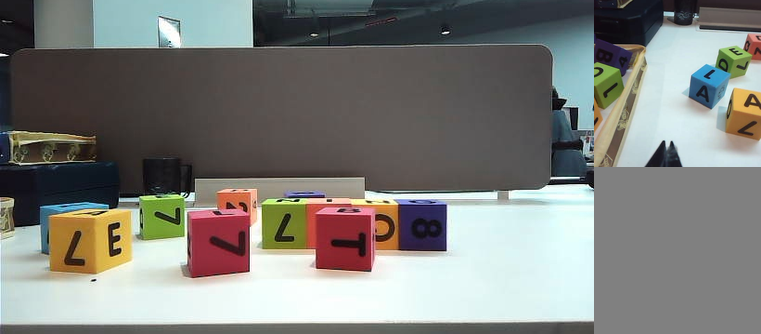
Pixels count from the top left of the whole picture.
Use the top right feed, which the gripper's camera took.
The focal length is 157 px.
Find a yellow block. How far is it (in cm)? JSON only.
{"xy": [747, 112], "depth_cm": 20.8}
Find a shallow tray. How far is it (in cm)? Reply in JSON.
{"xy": [620, 115], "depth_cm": 20.2}
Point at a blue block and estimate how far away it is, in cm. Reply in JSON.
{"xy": [709, 86], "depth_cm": 25.4}
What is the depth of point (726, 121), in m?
0.25
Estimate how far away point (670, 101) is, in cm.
28.7
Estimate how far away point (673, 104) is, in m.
0.28
